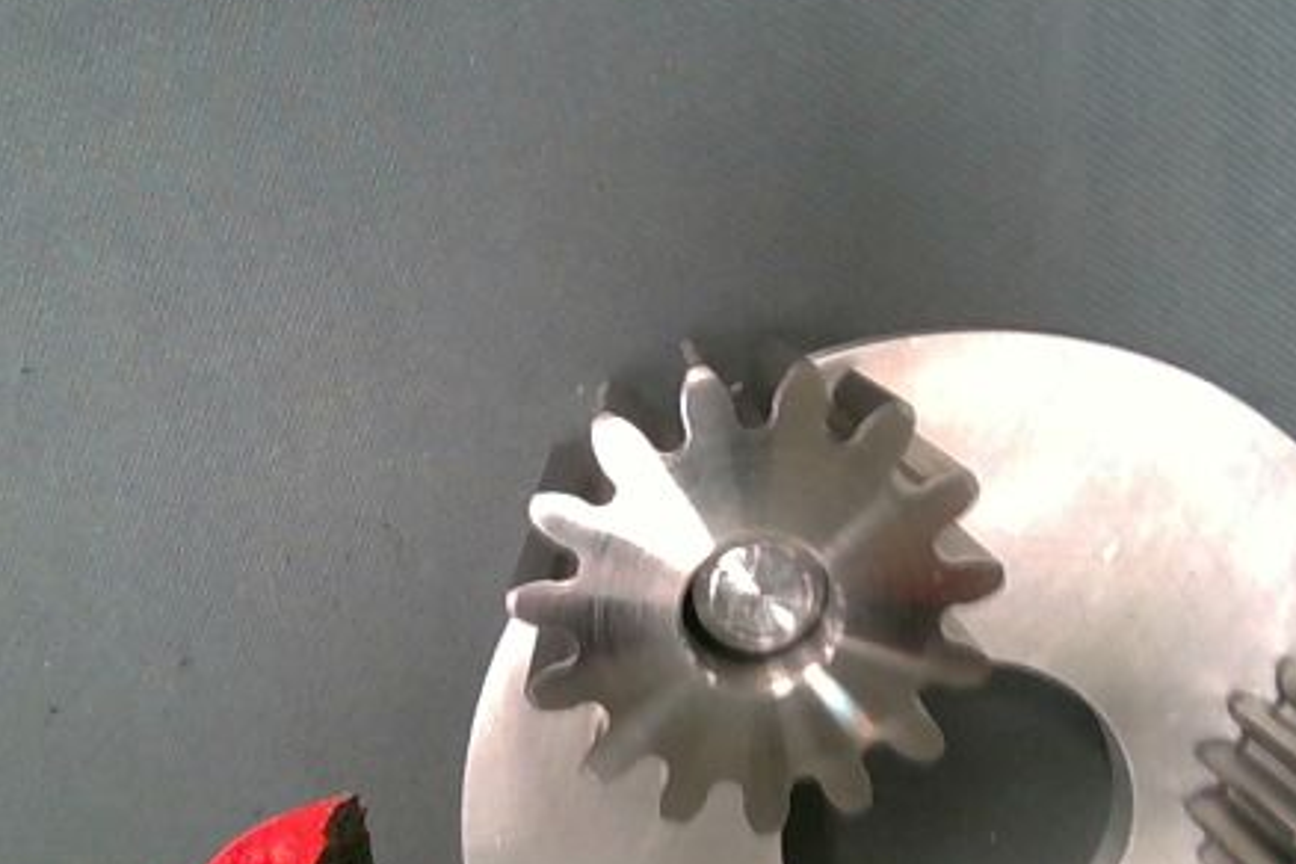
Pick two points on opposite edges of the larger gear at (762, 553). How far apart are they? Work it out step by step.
True size ≈ 4.4 cm
Edge pixels: (721, 781), (797, 365)
Size in pixels = √((797 − 721)² + (781 − 365)²) = 423 px
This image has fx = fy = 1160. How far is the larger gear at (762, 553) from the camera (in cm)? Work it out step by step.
Depth = focal length × true size ÷ size in pixels = 1160 × 4.4 ÷ 423 = 12.1 cm
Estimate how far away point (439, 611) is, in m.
0.15
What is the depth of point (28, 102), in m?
0.13
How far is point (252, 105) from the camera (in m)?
0.14
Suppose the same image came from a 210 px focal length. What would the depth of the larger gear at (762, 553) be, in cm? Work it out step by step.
Depth = focal length × true size ÷ size in pixels = 210 × 4.4 ÷ 423 = 2.2 cm
